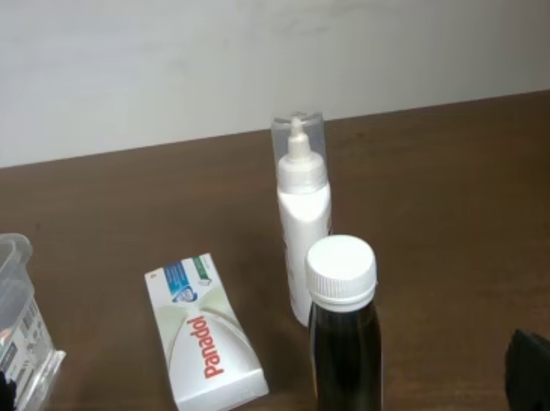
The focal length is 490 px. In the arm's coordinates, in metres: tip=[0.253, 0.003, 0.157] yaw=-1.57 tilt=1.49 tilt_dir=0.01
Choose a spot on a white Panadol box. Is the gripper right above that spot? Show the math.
White Panadol box: pixel (204, 339)
Going straight down, the gripper lands: below the image
Gap right in the image ≈ -0.040 m
Gap up in the image ≈ 0.149 m
Image right, in the arm's axes = (cos(yaw), sin(yaw)) = (cos(-1.57), sin(-1.57)) = (0.001, -1.000)
Image up, in the arm's axes = (-sin(yaw), cos(yaw)) = (1.000, 0.001)
Move = gap right × image right + gap up × image up = -0.040 × (0.001, -1.000) + 0.149 × (1.000, 0.001) = (0.149, 0.040) m
Goal = tip + move = (0.253, 0.003) + (0.149, 0.040) = (0.402, 0.043) m
Distance to move = √(0.149² + 0.040²) = 0.154 m
Lined up (within 0.02 m)? 0.154 ≥ 0.02, so no
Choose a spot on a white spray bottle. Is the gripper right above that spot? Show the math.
White spray bottle: pixel (300, 220)
Going straight down, the gripper lands: below the image
Gap right in the image ≈ 0.026 m
Gap up in the image ≈ 0.167 m
Image right, in the arm's axes = (cos(yaw), sin(yaw)) = (cos(-1.57), sin(-1.57)) = (0.001, -1.000)
Image up, in the arm's axes = (-sin(yaw), cos(yaw)) = (1.000, 0.001)
Move = gap right × image right + gap up × image up = 0.026 × (0.001, -1.000) + 0.167 × (1.000, 0.001) = (0.167, -0.026) m
Goal = tip + move = (0.253, 0.003) + (0.167, -0.026) = (0.420, -0.023) m
Distance to move = √(0.167² + (-0.026)²) = 0.169 m
Lined up (within 0.02 m)? 0.169 ≥ 0.02, so no
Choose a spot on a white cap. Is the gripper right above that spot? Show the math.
White cap: pixel (342, 271)
Going straight down, the gripper lands: below the image
Gap right in the image ≈ 0.037 m
Gap up in the image ≈ 0.095 m
Image right, in the arm's axes = (cos(yaw), sin(yaw)) = (cos(-1.57), sin(-1.57)) = (0.001, -1.000)
Image up, in the arm's axes = (-sin(yaw), cos(yaw)) = (1.000, 0.001)
Move = gap right × image right + gap up × image up = 0.037 × (0.001, -1.000) + 0.095 × (1.000, 0.001) = (0.095, -0.037) m
Goal = tip + move = (0.253, 0.003) + (0.095, -0.037) = (0.348, -0.034) m
Distance to move = √(0.095² + (-0.037)²) = 0.102 m
Lined up (within 0.02 m)? 0.102 ≥ 0.02, so no
